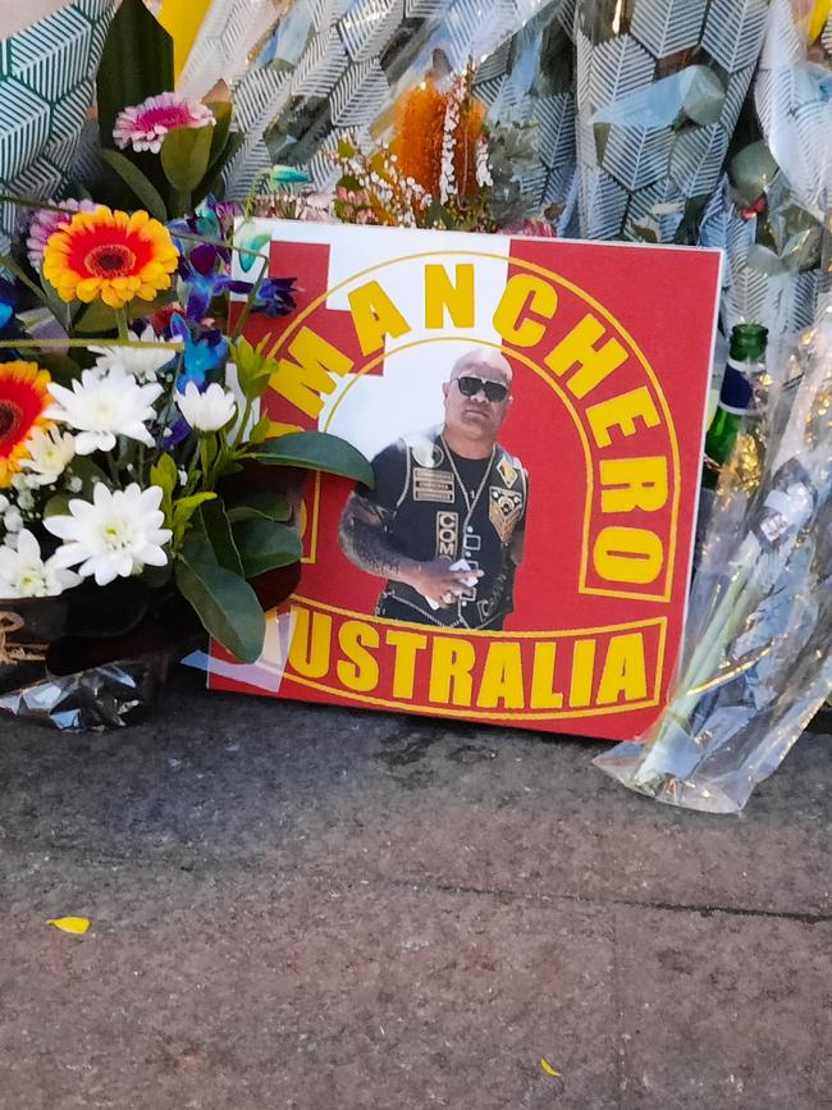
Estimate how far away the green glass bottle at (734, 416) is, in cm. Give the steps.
Opposite edges: (753, 323), (713, 489)
Real size ≈ 17.6 cm
Size in the image = √((753 - 713)² + (489 - 323)²) = 171 px
Focal length ≈ 1050 px
Distance from the camera = focal length × real size / size in the image = 1050 × 17.6 / 171 = 108.1 cm
